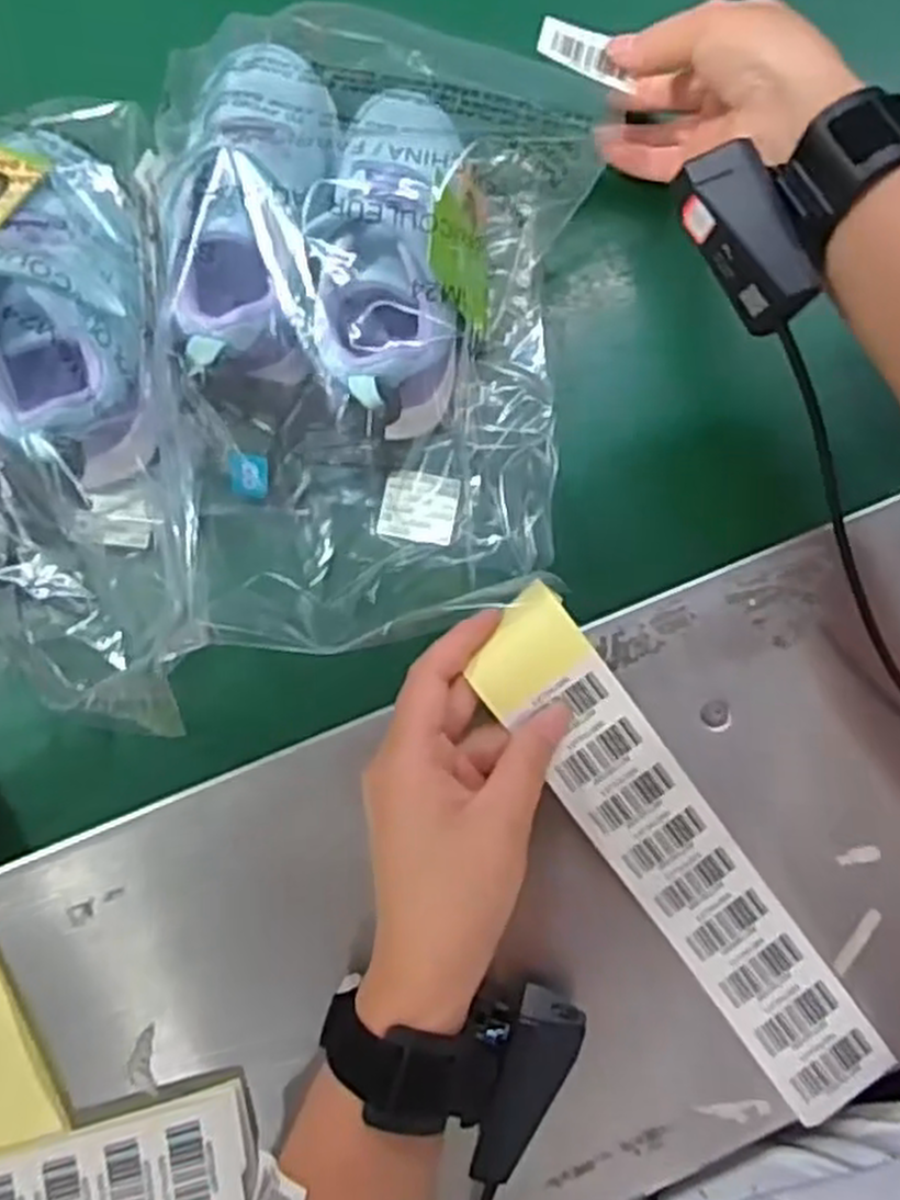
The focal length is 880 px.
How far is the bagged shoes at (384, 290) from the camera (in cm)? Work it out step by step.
Edges: (339, 4), (339, 654)
Actual size ≈ 30.8 cm
Apparent size = 654 - 4 = 650 px
Depth = focal length × actual size / apparent size = 880 × 30.8 / 650 = 41.7 cm
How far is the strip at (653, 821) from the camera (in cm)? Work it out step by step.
Edges: (501, 624), (851, 1100)
Actual size ≈ 26.3 cm
Apparent size = √((851 - 501)² + (1100 - 624)²) = 591 px
Depth = focal length × actual size / apparent size = 880 × 26.3 / 591 = 39.2 cm
